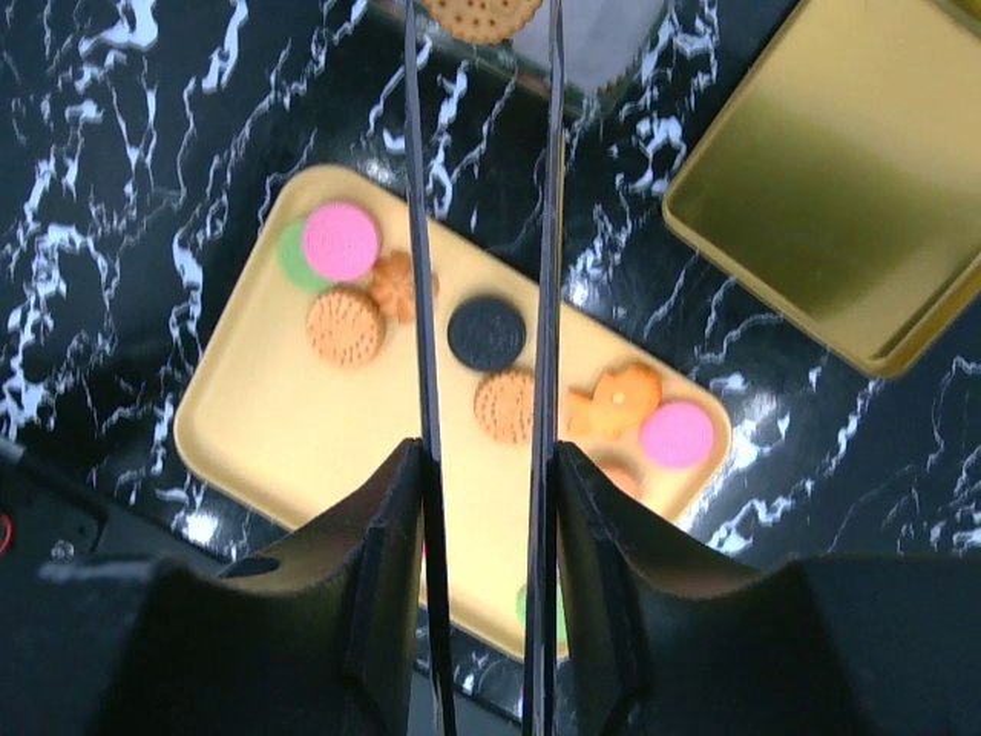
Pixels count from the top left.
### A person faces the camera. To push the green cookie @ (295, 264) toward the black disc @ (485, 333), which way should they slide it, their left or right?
left

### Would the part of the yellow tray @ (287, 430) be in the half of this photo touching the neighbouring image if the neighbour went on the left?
yes

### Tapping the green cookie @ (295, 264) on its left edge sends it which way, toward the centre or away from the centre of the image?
toward the centre

